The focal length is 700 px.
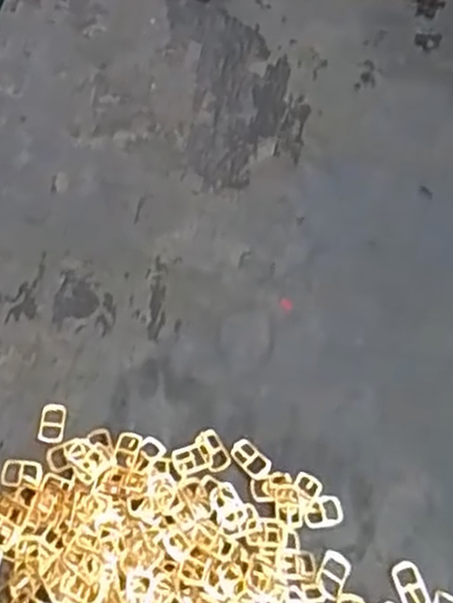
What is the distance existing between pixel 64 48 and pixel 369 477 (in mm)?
327

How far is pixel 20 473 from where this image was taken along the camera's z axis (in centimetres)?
32.3

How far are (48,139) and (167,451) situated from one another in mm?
203

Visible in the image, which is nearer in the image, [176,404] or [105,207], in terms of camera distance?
[176,404]

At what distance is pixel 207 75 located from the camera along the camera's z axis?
0.459 metres

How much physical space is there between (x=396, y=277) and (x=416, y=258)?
0.059 feet

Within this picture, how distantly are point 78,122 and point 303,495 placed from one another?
0.251m

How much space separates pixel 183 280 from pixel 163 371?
0.053 meters

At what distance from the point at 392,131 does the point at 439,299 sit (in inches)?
4.56

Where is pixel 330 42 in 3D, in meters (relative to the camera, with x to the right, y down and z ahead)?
(0.073, -0.182, 0.483)

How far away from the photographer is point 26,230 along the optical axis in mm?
387

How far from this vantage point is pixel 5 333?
354 millimetres

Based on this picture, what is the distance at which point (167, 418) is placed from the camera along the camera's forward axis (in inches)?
13.59

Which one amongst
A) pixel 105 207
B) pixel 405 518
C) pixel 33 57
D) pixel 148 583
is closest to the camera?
pixel 148 583

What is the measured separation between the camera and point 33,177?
40.5cm

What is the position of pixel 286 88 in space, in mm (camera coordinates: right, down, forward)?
(40, -140, 453)

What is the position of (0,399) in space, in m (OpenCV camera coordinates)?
(-0.109, 0.046, 0.336)

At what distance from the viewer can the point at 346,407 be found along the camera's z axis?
36.9 cm

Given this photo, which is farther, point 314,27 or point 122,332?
point 314,27

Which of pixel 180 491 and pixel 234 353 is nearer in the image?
pixel 180 491

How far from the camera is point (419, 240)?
1.347 ft

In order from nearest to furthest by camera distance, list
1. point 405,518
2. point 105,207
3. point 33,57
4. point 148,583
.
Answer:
point 148,583 < point 405,518 < point 105,207 < point 33,57

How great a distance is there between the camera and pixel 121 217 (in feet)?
1.312
